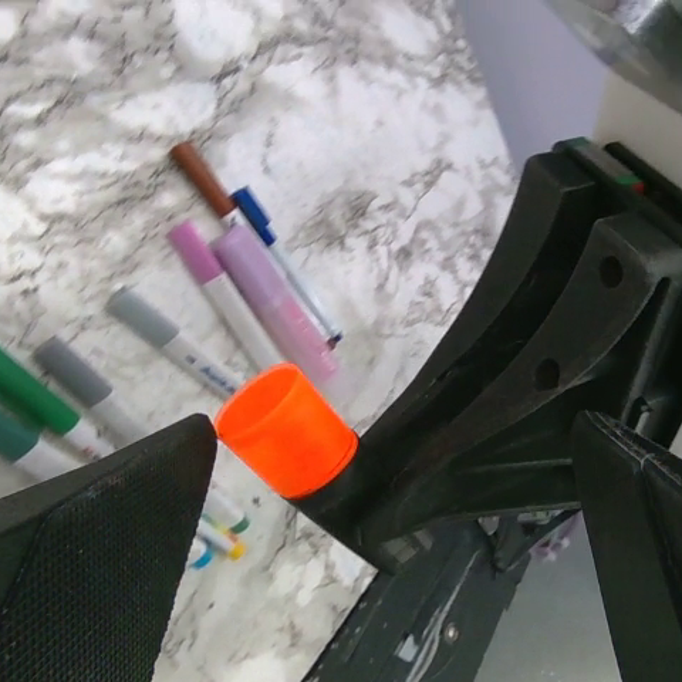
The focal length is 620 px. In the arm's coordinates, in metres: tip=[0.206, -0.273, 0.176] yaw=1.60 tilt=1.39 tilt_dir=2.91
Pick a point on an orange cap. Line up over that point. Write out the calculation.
Orange cap: at (280, 426)
Spot straight below the gripper: (322, 438)
Gap right in the image ≈ -0.013 m
Gap up in the image ≈ 0.001 m
Image right, in the arm's axes = (cos(yaw), sin(yaw)) = (cos(1.60), sin(1.60)) = (-0.029, 1.000)
Image up, in the arm's axes = (-sin(yaw), cos(yaw)) = (-1.000, -0.029)
Move = gap right × image right + gap up × image up = -0.013 × (-0.029, 1.000) + 0.001 × (-1.000, -0.029) = (-0.001, -0.013) m
Goal = tip + move = (0.206, -0.273) + (-0.001, -0.013) = (0.205, -0.286) m
Length of the move = √((-0.001)² + (-0.013)²) = 0.013 m
Lined up to begin with (within 0.02 m)? 0.013 < 0.02, so yes
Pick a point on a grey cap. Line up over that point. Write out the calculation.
Grey cap: at (63, 363)
Spot straight below the gripper: (322, 438)
Gap right in the image ≈ -0.009 m
Gap up in the image ≈ 0.048 m
Image right, in the arm's axes = (cos(yaw), sin(yaw)) = (cos(1.60), sin(1.60)) = (-0.029, 1.000)
Image up, in the arm's axes = (-sin(yaw), cos(yaw)) = (-1.000, -0.029)
Move = gap right × image right + gap up × image up = -0.009 × (-0.029, 1.000) + 0.048 × (-1.000, -0.029) = (-0.048, -0.010) m
Goal = tip + move = (0.206, -0.273) + (-0.048, -0.010) = (0.158, -0.283) m
Length of the move = √((-0.048)² + (-0.010)²) = 0.049 m
Lined up to begin with (within 0.02 m)? 0.049 ≥ 0.02, so no
